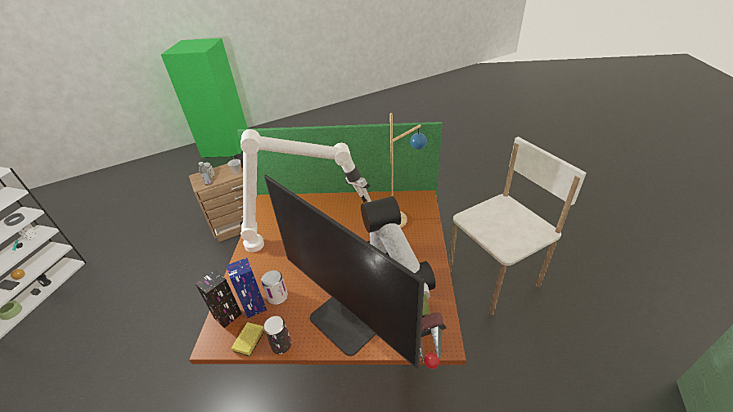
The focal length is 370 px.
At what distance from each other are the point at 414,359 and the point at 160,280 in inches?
83.73

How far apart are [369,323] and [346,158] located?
1.973 feet

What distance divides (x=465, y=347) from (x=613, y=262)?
47.01 inches

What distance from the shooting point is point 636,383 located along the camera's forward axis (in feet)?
5.984

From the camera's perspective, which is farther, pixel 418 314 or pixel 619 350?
pixel 619 350

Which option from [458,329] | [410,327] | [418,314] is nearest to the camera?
[418,314]

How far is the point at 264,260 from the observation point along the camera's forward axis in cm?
152.4

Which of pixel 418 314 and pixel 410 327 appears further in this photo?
pixel 410 327

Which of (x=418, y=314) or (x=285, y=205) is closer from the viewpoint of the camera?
(x=418, y=314)

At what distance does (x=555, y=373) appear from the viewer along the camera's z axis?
6.178 ft

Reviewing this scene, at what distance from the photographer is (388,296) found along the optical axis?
3.123ft

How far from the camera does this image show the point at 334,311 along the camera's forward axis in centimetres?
130.2

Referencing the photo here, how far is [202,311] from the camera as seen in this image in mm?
2304

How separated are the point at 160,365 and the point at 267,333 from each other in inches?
52.10

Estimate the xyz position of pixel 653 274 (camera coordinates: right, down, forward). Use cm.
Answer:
(178.2, 42.5, 232.1)

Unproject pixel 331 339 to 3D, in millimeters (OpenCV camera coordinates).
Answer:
(-114, 437, 1220)

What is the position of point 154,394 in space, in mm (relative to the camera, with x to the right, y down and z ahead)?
(-1092, 970, 1921)

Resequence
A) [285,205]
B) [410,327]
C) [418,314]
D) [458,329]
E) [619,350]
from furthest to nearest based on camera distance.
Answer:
[619,350], [458,329], [285,205], [410,327], [418,314]

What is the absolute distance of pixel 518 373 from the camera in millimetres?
1894

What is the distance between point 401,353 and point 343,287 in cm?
25.4

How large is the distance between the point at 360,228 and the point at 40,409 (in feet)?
6.212

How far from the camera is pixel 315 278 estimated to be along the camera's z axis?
1279 millimetres

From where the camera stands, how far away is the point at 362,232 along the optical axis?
1618 millimetres
